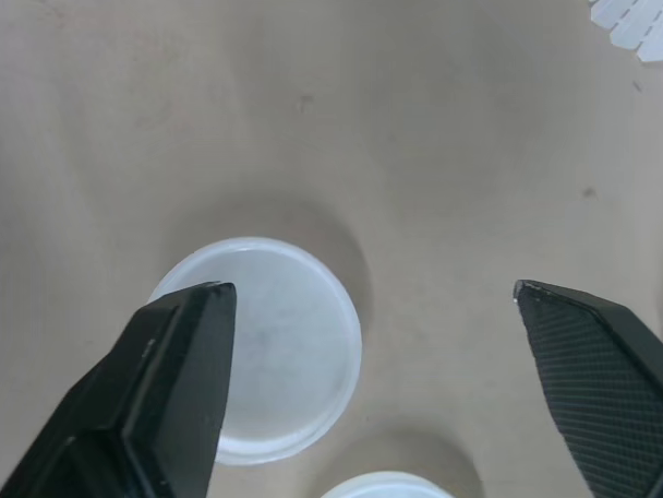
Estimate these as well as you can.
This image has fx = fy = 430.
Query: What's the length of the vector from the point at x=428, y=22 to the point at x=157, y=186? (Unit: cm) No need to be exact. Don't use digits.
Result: Ten centimetres.
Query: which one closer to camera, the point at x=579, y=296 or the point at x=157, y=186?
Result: The point at x=579, y=296.
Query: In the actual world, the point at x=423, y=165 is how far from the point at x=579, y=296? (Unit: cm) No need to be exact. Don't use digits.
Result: Seven centimetres.
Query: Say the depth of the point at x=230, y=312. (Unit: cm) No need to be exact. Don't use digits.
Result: Ten centimetres.
